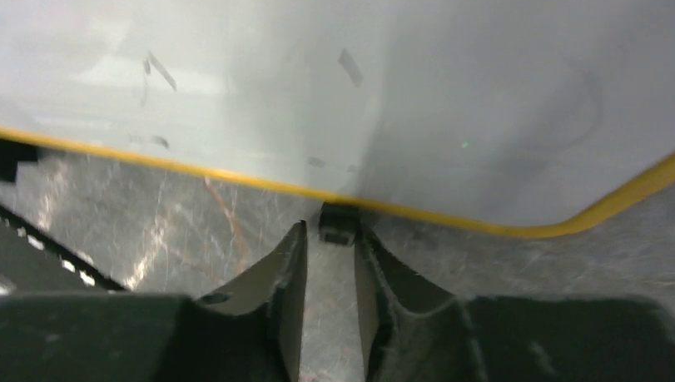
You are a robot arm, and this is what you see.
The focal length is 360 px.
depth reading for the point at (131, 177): 6.5 in
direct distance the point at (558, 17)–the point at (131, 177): 7.1 in
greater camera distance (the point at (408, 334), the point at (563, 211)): the point at (563, 211)
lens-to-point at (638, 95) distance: 4.8 in
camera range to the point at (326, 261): 6.4 in
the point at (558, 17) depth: 4.5 in
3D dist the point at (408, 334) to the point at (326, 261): 4.6 in
